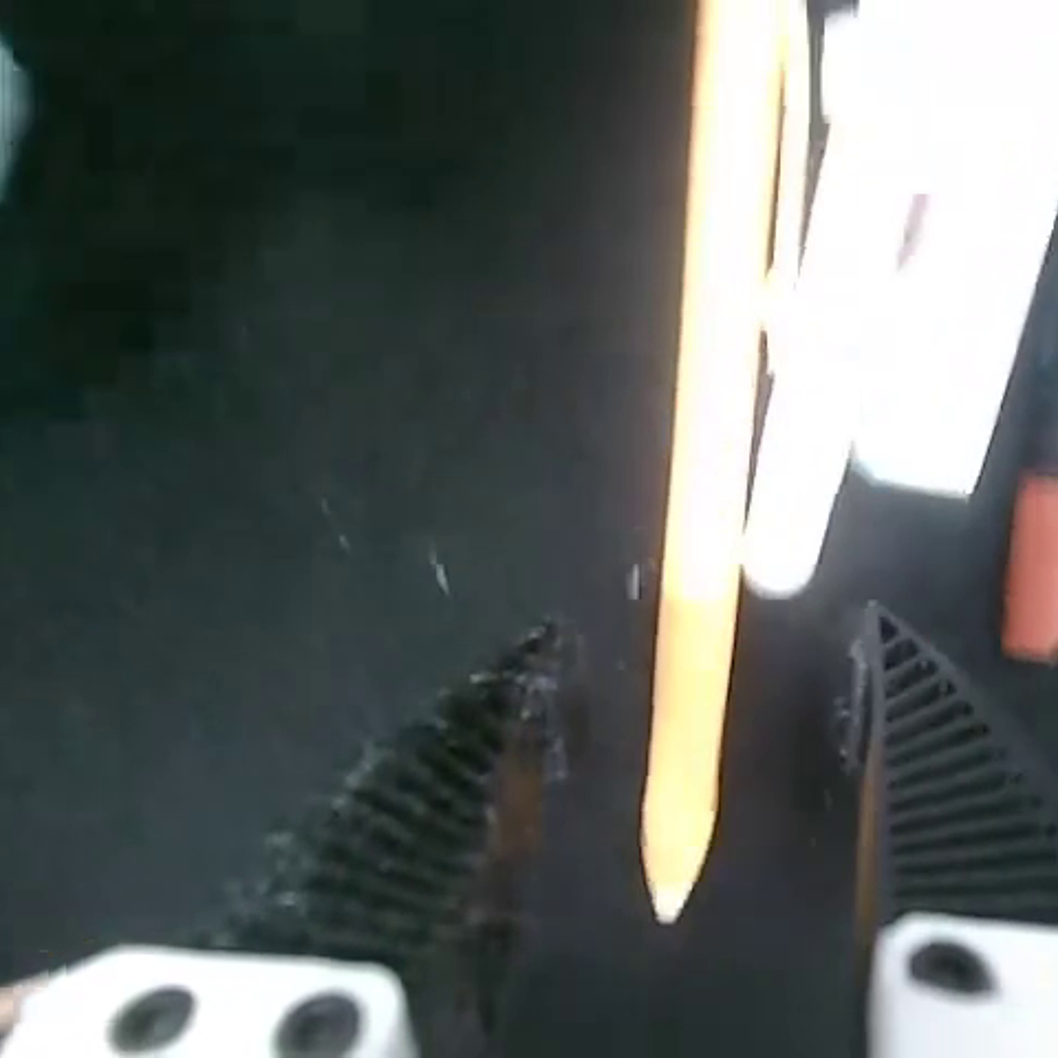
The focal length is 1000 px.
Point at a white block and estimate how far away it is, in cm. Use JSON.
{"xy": [970, 221], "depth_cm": 13.0}
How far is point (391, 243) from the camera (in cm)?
13.3
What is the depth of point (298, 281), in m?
0.133
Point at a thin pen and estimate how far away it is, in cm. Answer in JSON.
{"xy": [1052, 560], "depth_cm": 14.6}
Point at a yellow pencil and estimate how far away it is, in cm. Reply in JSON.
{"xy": [717, 333], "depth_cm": 13.0}
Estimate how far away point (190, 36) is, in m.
0.124
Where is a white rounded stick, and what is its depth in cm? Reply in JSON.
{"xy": [805, 439], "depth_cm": 13.7}
